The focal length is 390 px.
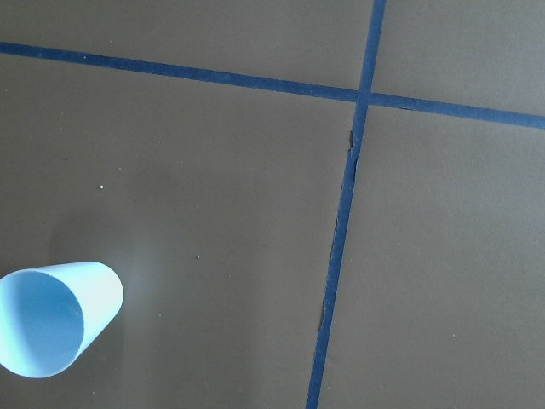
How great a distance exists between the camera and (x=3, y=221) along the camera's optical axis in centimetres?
35.7

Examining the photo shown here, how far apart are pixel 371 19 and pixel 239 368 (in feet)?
1.054

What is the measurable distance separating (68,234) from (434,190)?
12.72 inches

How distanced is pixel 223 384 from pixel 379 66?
0.308 metres

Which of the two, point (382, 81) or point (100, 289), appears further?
point (382, 81)

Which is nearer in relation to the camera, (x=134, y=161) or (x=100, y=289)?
(x=100, y=289)

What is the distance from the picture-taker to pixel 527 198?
1.075 feet

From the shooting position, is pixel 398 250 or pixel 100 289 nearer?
pixel 100 289

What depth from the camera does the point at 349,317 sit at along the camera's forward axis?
341mm

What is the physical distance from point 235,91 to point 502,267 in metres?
0.272

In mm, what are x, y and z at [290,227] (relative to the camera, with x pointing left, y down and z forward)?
(-15, 21, 341)

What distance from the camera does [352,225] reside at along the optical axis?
33.8 cm

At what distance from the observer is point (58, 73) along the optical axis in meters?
0.348

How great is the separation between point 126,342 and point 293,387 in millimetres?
154

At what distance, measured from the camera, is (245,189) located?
0.342 m

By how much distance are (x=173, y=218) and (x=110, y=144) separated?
0.282ft

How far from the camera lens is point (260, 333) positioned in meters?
0.346

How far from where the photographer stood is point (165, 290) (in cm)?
35.0

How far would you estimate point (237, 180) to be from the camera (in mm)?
342

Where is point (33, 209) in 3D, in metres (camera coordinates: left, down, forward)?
(0.216, 0.005, 0.355)

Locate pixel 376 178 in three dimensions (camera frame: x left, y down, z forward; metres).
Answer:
(-0.088, -0.021, 0.335)
